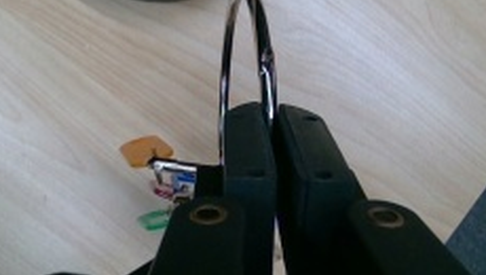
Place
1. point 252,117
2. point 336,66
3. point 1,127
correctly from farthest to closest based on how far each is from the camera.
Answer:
1. point 336,66
2. point 1,127
3. point 252,117

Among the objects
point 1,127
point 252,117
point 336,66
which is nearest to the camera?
point 252,117

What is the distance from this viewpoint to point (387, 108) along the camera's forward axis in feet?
1.03

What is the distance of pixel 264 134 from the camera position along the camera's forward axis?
100 millimetres

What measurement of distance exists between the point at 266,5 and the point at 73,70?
130 mm

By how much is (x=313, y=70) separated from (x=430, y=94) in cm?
8.4

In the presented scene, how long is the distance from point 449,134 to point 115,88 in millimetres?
228

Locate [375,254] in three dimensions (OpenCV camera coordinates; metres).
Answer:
(0.018, 0.016, 0.065)

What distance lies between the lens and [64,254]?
0.29 meters

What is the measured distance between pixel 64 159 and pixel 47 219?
38 millimetres

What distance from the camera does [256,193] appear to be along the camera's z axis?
0.08 metres

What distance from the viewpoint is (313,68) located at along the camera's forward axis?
0.30 meters

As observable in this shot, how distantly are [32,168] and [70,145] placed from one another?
0.089ft

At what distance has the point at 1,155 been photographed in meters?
0.28

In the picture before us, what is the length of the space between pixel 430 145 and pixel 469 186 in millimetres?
43

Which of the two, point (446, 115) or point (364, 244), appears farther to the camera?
point (446, 115)

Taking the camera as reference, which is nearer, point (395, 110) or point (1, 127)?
point (1, 127)

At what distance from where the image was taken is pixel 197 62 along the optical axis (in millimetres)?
293

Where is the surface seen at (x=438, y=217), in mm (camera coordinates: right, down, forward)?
(136, 55, 325)

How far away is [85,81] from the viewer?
0.28 metres

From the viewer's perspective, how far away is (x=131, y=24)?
28.5 centimetres

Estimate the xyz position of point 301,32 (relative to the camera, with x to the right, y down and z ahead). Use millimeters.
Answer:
(38, -69, 302)

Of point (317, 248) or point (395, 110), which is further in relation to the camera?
point (395, 110)
